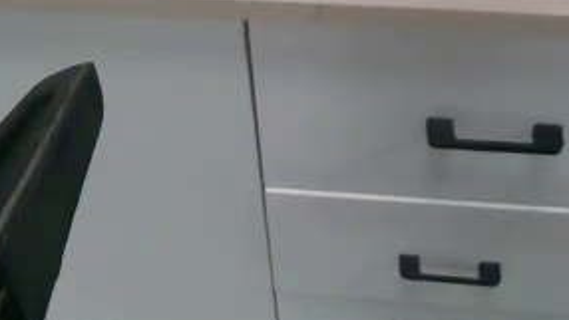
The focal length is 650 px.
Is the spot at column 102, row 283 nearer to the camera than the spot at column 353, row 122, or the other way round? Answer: the spot at column 353, row 122
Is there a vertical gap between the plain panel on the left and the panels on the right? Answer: Yes, a dark, narrow gap separates them.
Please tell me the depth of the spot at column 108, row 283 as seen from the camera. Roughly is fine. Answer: around 79 centimeters
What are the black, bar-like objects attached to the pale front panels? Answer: Drawer handles
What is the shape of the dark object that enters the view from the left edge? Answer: Elongated with a tapered tip
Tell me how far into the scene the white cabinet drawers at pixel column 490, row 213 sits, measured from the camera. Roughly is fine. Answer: around 58 centimeters
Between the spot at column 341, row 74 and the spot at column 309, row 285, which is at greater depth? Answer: the spot at column 309, row 285
